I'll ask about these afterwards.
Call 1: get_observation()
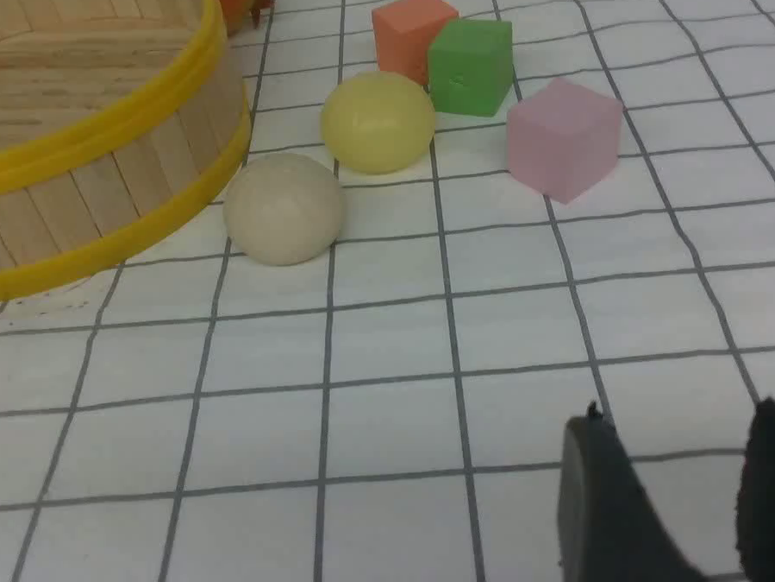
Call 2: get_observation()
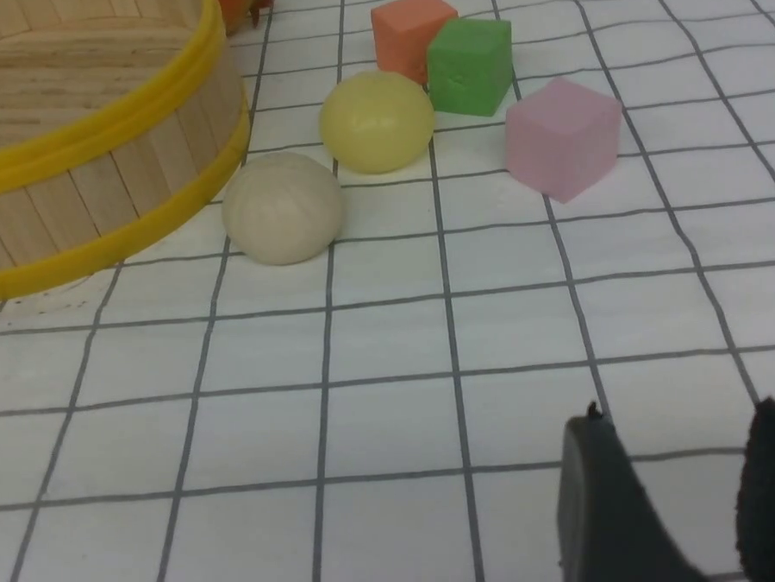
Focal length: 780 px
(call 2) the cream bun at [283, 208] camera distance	32 cm
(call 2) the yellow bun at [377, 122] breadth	6 cm
